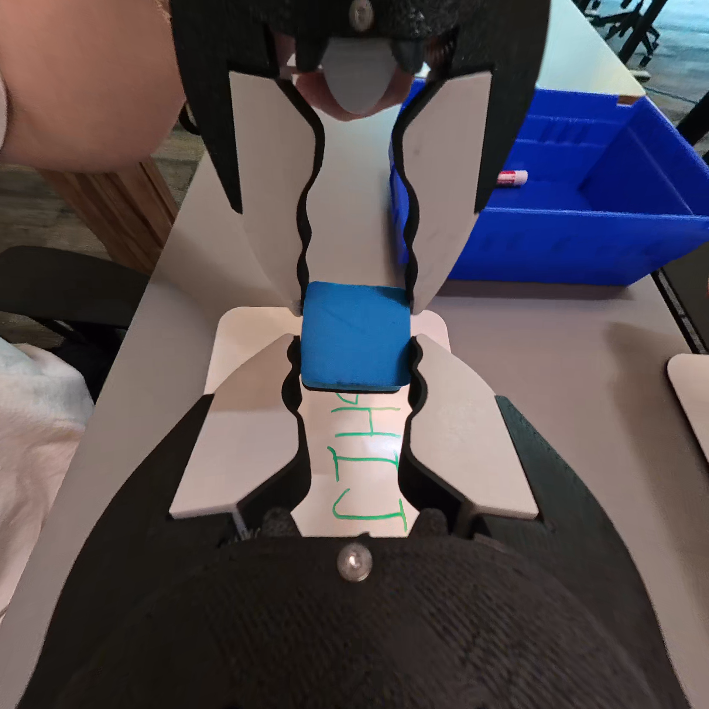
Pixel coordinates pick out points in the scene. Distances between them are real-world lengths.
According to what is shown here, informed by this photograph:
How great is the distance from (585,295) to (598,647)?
15.62 inches

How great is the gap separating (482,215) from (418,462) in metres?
0.245

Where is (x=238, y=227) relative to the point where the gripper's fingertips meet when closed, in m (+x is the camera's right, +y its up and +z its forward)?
(-0.140, 0.145, 0.212)

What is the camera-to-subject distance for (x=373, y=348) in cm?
13.3

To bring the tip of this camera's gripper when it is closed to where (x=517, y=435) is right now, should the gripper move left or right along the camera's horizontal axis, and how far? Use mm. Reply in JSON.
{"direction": "right", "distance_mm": 43}

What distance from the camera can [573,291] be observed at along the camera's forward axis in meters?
0.345

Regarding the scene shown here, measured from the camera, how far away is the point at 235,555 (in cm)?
5.1

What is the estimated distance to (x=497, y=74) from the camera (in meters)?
0.085

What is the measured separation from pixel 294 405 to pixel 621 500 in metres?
0.299

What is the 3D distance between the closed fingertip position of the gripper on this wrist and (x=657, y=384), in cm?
34.2

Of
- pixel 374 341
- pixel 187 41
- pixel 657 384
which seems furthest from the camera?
pixel 657 384

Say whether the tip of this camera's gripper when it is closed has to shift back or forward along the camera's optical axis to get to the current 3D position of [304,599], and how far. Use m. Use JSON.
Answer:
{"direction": "back", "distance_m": 0.099}

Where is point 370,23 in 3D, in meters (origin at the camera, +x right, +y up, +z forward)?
(0.004, 0.085, 0.077)

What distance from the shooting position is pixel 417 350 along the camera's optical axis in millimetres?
116

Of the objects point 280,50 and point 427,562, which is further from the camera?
point 280,50

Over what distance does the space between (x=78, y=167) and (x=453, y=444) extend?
13.91 inches

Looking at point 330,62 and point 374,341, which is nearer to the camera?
point 330,62

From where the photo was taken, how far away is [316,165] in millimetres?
101

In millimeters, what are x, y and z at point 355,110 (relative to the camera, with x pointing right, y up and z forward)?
(0, 88, 108)

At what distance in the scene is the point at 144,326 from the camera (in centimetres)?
29.0

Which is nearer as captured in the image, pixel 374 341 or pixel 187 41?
pixel 187 41

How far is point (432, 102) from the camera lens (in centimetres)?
8.9

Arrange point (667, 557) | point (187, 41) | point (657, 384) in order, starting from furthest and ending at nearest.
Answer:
point (657, 384), point (667, 557), point (187, 41)

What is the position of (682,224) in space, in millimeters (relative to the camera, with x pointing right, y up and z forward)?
(285, 113, 259)

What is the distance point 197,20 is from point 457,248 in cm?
10.4

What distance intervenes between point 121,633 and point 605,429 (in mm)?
351

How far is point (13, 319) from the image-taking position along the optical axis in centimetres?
112.4
